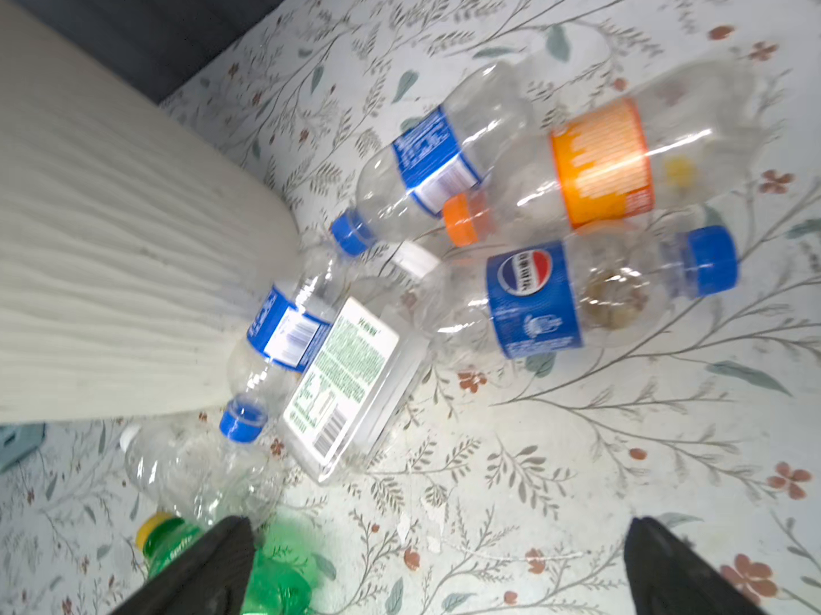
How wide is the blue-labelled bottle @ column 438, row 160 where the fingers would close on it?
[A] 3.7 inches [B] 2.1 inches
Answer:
B
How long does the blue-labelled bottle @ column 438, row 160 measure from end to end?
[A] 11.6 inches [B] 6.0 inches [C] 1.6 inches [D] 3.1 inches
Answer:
B
